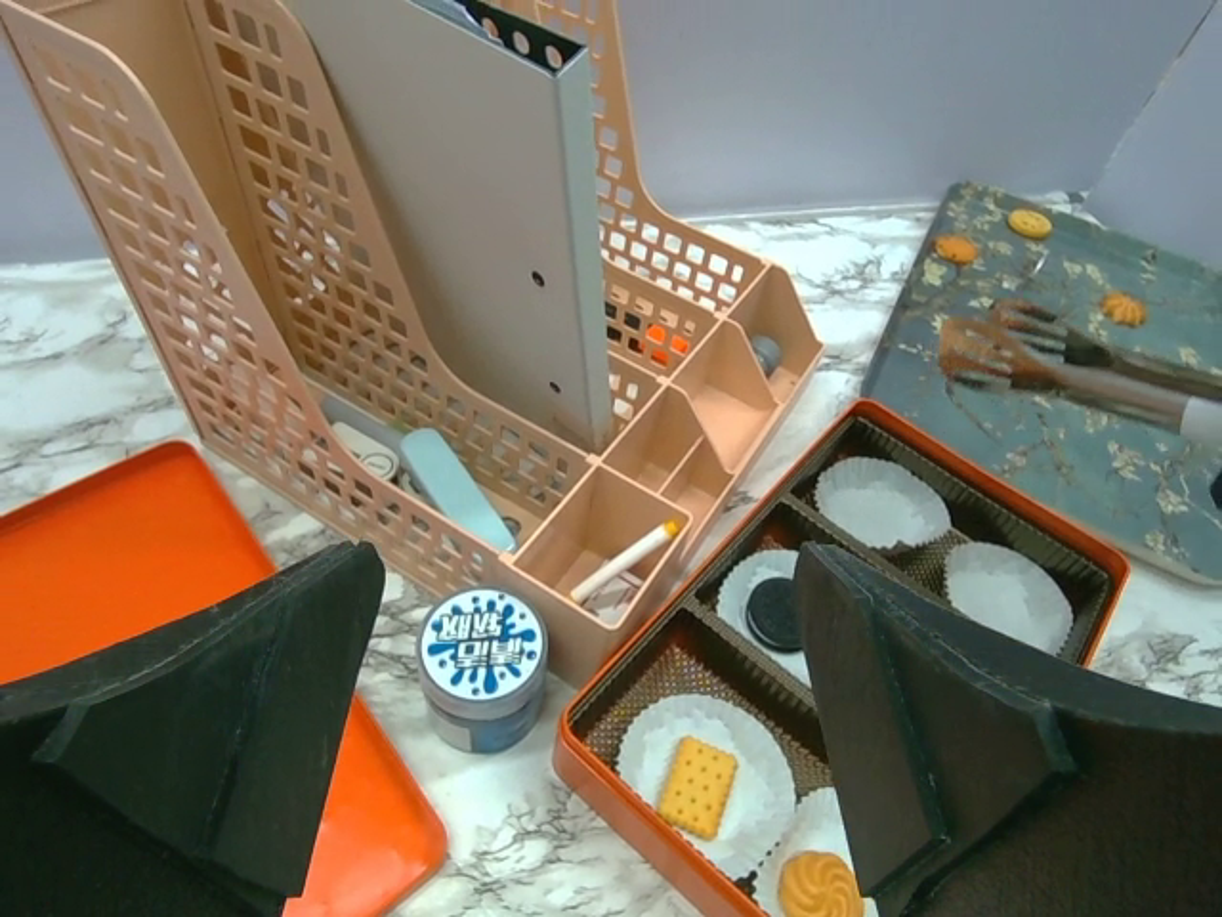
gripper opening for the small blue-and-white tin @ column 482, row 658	6.1 centimeters
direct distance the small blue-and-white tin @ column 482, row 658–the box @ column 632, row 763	10.3 centimeters
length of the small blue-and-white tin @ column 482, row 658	8.8 centimeters
